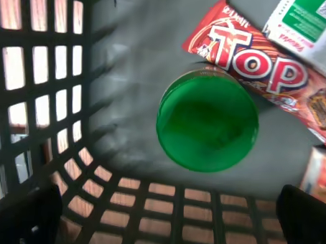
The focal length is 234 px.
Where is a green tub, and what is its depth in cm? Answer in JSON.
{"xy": [207, 120], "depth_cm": 14.6}
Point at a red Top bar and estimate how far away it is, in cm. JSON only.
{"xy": [274, 76], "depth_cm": 19.9}
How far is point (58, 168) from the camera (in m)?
0.20
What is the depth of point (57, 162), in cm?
19.6
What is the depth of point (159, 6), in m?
0.21
